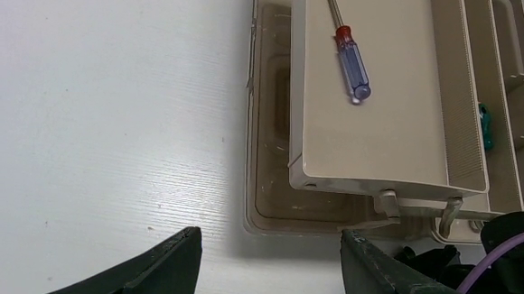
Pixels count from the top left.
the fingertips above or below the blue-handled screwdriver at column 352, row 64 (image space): Below.
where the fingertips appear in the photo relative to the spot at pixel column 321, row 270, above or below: Above.
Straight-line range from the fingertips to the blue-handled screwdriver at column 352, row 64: 23.0 cm.
